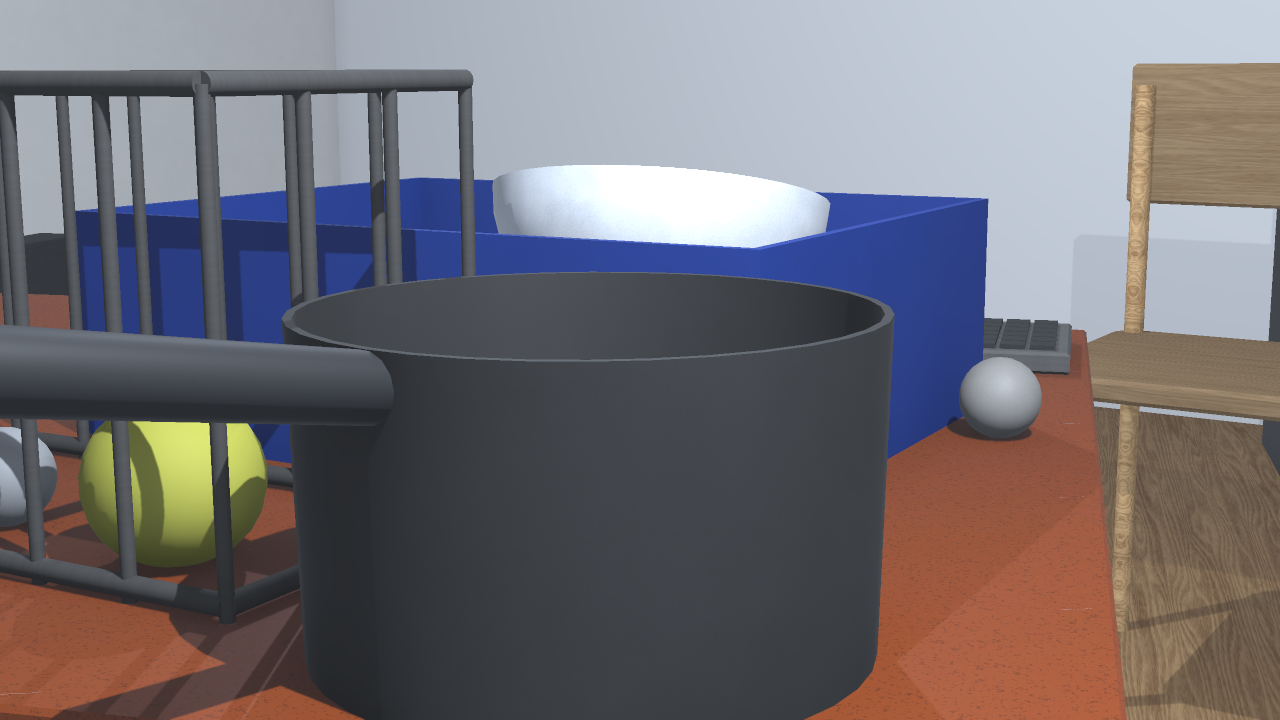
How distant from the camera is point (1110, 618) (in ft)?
1.93

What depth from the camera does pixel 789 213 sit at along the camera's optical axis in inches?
32.68

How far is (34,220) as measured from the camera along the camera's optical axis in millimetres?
4493

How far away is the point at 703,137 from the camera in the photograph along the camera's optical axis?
4673 millimetres

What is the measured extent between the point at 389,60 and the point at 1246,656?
11.840 ft

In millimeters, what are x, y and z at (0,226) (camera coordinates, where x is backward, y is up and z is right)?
(-831, 67, -323)

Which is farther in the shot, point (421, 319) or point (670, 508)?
point (421, 319)

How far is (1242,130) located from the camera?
7.580 ft

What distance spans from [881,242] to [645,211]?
11.5 centimetres

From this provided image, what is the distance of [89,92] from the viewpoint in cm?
57.4

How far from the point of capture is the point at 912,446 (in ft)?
2.80

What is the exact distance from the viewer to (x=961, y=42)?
4211 millimetres

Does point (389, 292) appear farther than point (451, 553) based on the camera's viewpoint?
Yes

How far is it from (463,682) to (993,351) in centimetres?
65.4

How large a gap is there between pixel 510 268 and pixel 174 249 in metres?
0.20

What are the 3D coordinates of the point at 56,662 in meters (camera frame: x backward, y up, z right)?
(-0.547, -0.100, -0.194)

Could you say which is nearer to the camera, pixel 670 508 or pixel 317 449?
pixel 670 508
